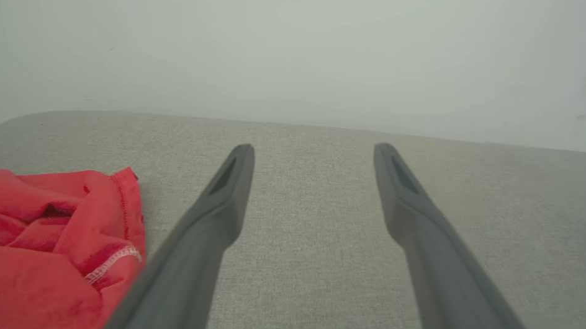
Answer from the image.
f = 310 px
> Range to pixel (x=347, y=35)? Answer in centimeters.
54.5 cm
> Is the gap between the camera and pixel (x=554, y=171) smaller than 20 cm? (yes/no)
No
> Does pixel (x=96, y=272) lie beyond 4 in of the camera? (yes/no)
Yes
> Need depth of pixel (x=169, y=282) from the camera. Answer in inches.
2.6 in
